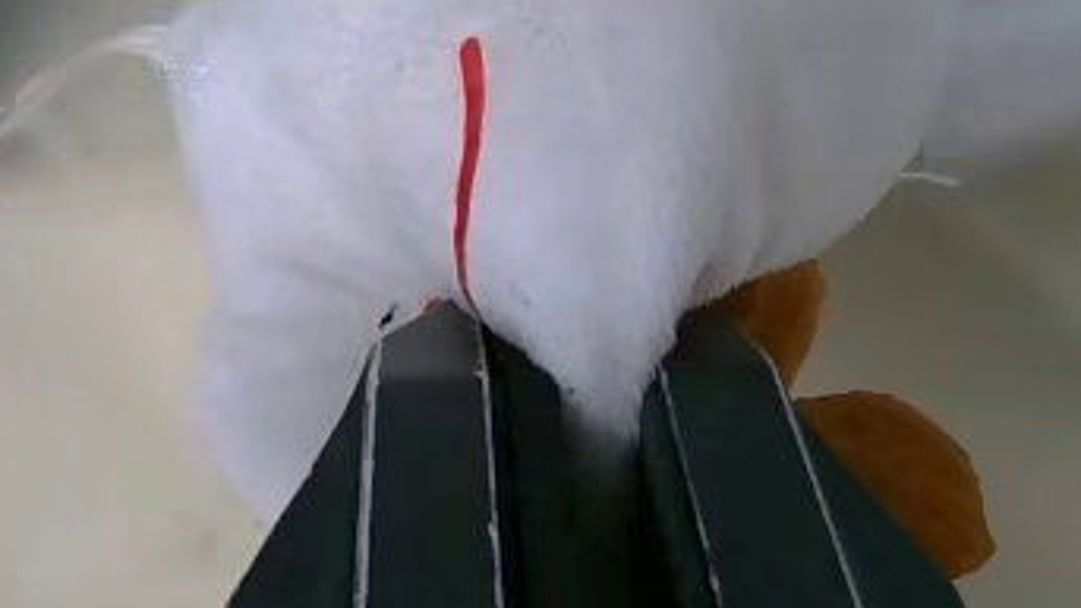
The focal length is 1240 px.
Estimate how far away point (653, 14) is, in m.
0.081
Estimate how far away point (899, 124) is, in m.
0.092
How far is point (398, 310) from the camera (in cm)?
9.4
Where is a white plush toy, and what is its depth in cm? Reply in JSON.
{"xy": [594, 118], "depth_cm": 7.9}
